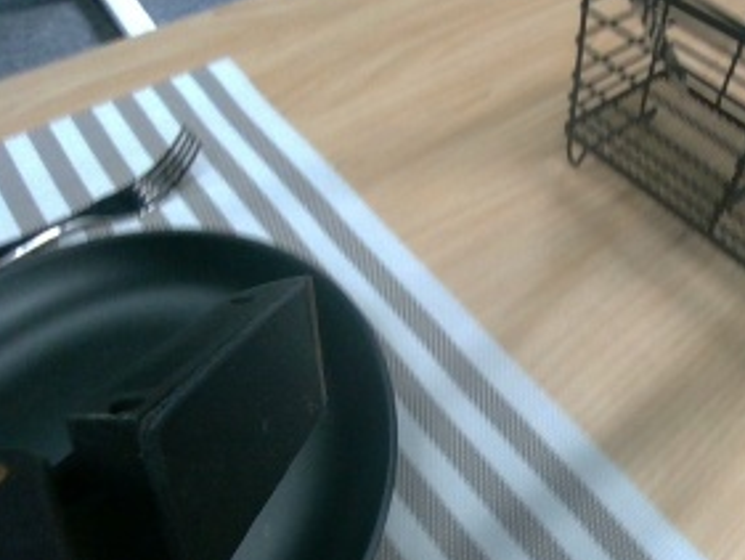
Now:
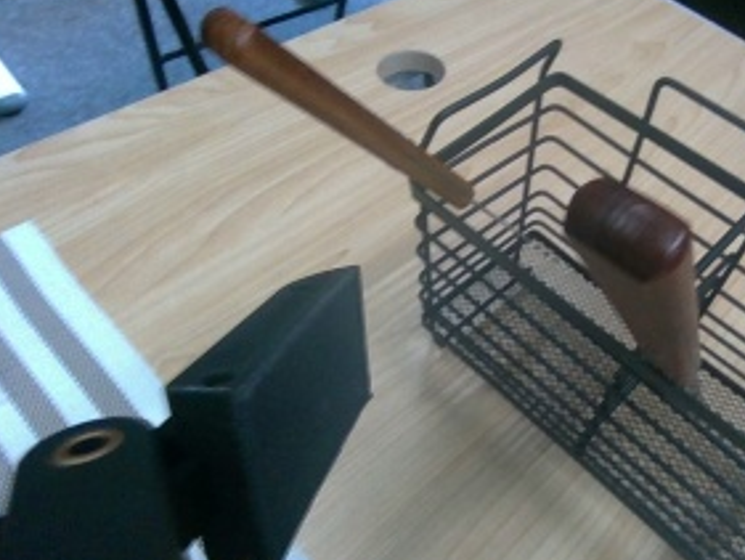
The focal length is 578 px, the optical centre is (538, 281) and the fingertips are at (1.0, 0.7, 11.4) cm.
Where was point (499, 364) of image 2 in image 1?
[645, 169]
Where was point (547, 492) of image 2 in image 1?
[675, 281]
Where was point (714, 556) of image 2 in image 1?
out of view
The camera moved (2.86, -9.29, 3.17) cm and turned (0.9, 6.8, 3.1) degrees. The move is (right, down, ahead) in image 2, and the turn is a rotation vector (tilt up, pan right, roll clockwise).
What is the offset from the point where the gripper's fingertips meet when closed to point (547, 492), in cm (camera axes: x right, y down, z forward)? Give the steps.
Same point in image 1: (675, 281)
Lens distortion: small
Corrected for the turn = (675, 281) rotated by (-0.9, -6.8, -3.1) degrees = (604, 285)
Disparity in y = 285 − 492 = -207 px
Pixels from centre = 285 − 281 = 4 px
Depth = (focal length × move down − pixels from centre × move ahead) ÷ disparity = (578 × (-9.29) − 4 × 3.17) ÷ (-207) = (-5369.62 − 12.68) ÷ (-207) = -5382.3 ÷ (-207) = 26.0 cm
Right of the camera = (x − centre x) × depth ÷ focal length = (547 − 538) × 26.0 ÷ 578 = 0.4 cm
Down from the camera = (y − centre y) × depth ÷ focal length = (492 − 281) × 26.0 ÷ 578 = 9.5 cm
From the fingertips = (right, down, depth) − fingertips = (0.4, 9.5, 26.0) − (1.0, 0.7, 11.4) = (-0.6, 8.8, 14.6) cm
If I closed now, would that point be between the fingertips? no
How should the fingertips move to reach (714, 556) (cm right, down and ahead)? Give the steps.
Same point in image 1: out of view, so can't triangulate
Depth ≈ 24.7 cm
Right of the camera = (x − centre x) × depth ÷ focal length = (714 − 538) × 24.7 ÷ 578 = 7.5 cm
Down from the camera = (y − centre y) × depth ÷ focal length = (556 − 281) × 24.7 ÷ 578 = 11.8 cm
From the fingertips = (right, down, depth) − fingertips = (7.5, 11.8, 24.7) − (1.0, 0.7, 11.4) = (6.5, 11.1, 13.3) cm
If I closed now, would that point be between the fingertips? no
